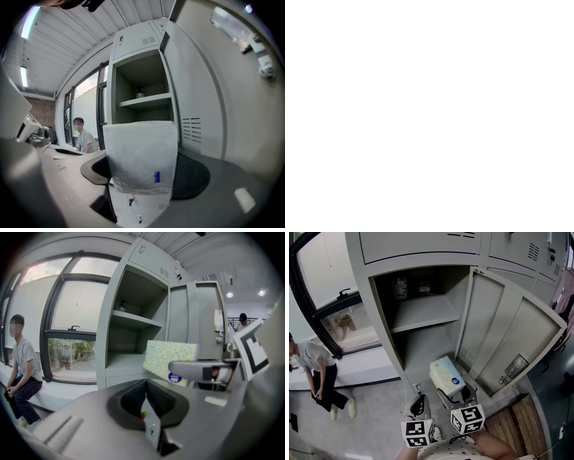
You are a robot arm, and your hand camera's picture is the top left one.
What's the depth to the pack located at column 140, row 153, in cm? The camera is 6.6cm from the pack located at column 140, row 153.
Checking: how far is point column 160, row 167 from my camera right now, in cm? Close to 6.5cm.
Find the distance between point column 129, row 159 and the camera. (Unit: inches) Roughly 2.6in from the viewpoint.
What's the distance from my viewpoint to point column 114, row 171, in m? Close to 0.067m.
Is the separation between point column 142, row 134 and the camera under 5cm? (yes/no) no
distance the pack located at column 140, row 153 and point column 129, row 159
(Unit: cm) roughly 1.5cm
